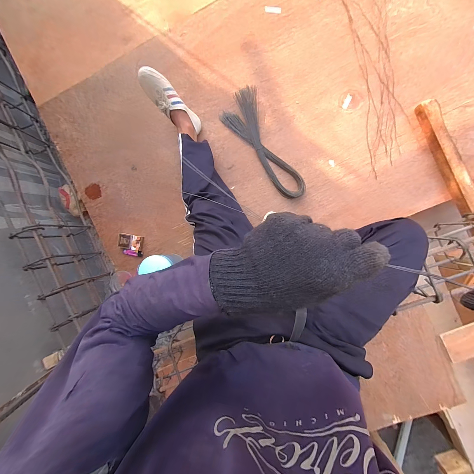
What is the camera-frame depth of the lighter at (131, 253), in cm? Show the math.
Edge pixels: (122, 251), (143, 254)
Physical size across the line of sight ≈ 8.3 cm
Size in pixels = √((143 − 122)² + (254 − 251)²) = 21 px
Focal length ≈ 220 px
Depth = focal length × physical size ÷ size in pixels = 220 × 8.3 ÷ 21 = 87.0 cm
